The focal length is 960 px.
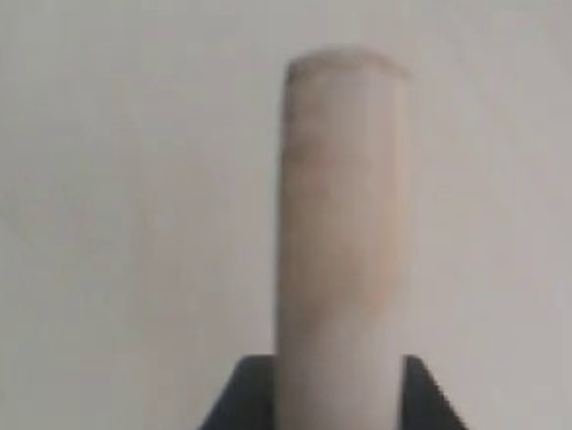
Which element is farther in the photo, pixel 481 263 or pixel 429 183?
pixel 429 183

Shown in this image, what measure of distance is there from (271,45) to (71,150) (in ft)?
0.441

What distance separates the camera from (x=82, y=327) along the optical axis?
375 mm

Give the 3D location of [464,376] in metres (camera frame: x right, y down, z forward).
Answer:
(0.067, 0.060, 0.360)

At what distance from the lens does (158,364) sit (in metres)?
0.362

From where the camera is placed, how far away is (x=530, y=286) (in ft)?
1.295

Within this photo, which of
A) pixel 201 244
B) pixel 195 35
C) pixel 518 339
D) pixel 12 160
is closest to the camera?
pixel 518 339

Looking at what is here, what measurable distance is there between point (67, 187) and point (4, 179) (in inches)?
1.14

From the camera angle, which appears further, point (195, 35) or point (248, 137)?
point (195, 35)

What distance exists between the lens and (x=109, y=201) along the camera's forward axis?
16.93 inches

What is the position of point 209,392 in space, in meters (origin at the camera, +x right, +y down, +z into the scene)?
(-0.028, 0.064, 0.354)

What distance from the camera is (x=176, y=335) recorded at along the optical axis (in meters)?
0.373

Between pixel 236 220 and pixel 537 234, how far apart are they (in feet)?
0.435

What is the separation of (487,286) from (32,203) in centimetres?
20.0

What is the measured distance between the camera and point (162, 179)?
0.442m

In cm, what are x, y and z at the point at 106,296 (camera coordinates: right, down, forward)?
(-7.1, 3.2, 38.8)

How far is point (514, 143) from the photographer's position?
18.36 inches

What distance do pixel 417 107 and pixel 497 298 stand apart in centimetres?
13.3

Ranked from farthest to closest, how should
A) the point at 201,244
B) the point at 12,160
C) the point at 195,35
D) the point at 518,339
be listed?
the point at 195,35 → the point at 12,160 → the point at 201,244 → the point at 518,339

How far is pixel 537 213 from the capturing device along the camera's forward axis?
1.408 feet

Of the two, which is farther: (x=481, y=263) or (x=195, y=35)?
(x=195, y=35)

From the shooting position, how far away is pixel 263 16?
21.76 inches

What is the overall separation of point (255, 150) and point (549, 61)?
0.180 meters
